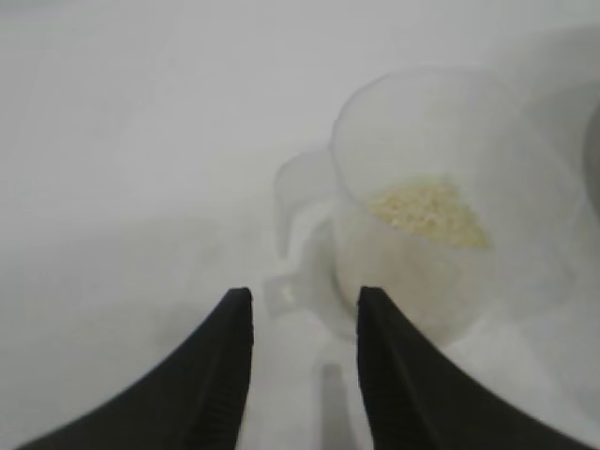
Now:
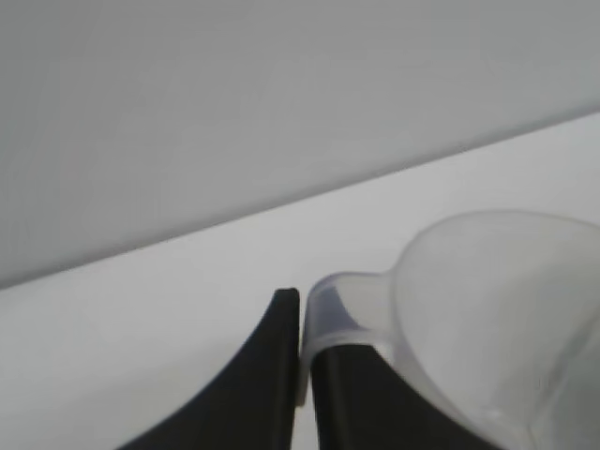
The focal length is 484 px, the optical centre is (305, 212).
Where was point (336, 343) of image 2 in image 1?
on the gripper
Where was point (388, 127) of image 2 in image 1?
out of view
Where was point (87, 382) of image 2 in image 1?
[146, 70]
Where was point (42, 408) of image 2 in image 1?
[107, 82]
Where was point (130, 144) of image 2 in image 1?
out of view
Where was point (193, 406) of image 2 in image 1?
on the gripper
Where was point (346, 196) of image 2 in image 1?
out of view
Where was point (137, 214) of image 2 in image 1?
out of view
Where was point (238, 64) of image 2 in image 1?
out of view
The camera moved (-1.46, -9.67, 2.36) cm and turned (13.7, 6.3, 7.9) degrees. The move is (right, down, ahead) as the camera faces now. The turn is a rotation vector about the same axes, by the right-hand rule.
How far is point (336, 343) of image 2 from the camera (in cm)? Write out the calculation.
Match in image 1: it moves with the camera, so can't triangulate
Estimated depth ~ 9.3 cm
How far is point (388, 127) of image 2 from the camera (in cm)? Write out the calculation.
Match in image 1: out of view, so can't triangulate
Estimated depth ~ 41.0 cm
